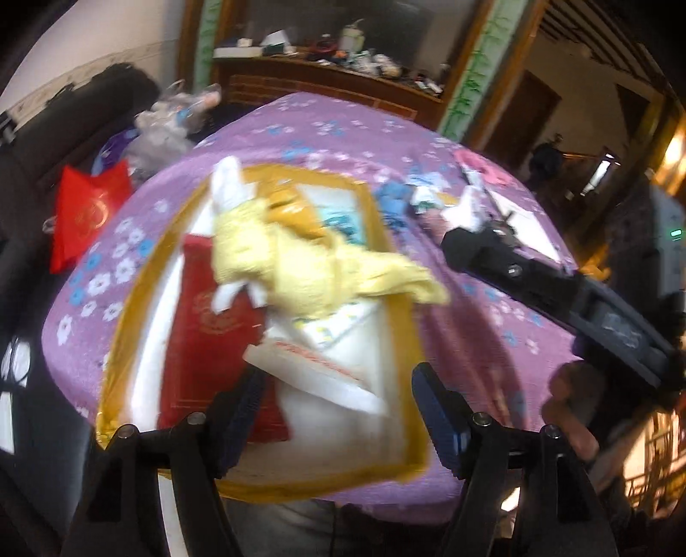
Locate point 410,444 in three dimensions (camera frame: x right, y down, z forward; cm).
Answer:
(4.3, 8.9, 13.6)

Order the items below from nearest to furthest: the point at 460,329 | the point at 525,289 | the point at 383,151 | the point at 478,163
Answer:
1. the point at 525,289
2. the point at 460,329
3. the point at 383,151
4. the point at 478,163

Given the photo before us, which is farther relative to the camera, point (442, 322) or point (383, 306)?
point (442, 322)

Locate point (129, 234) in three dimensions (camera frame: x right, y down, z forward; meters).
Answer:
(-0.219, -0.065, 0.206)

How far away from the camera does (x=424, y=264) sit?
29.3cm

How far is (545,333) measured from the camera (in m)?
0.29

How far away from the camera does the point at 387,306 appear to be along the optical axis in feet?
0.69

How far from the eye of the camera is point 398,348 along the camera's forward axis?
0.597 ft

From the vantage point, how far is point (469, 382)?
21.0 centimetres

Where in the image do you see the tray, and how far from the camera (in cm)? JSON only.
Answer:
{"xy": [398, 326], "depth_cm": 19.0}

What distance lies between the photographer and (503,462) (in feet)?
0.17

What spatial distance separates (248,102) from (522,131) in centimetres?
454.8

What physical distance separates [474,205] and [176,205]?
37.3 cm

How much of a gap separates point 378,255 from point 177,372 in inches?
6.09

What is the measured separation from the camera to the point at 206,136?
0.87 metres

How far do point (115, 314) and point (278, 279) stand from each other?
6.04 inches

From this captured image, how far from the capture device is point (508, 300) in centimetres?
30.7

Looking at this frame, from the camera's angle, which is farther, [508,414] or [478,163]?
[478,163]
